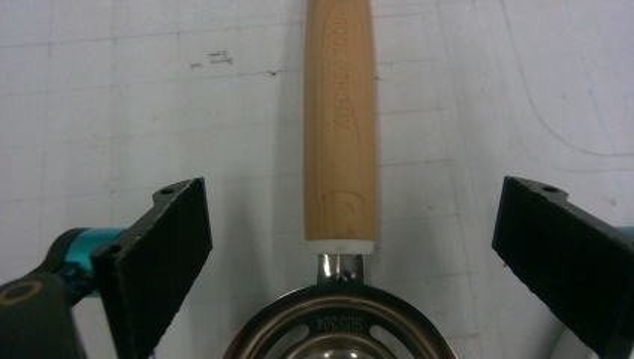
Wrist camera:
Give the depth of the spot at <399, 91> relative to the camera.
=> 4.5 inches
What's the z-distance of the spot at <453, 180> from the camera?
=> 4.3 inches
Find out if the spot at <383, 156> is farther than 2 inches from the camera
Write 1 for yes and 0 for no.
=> 1
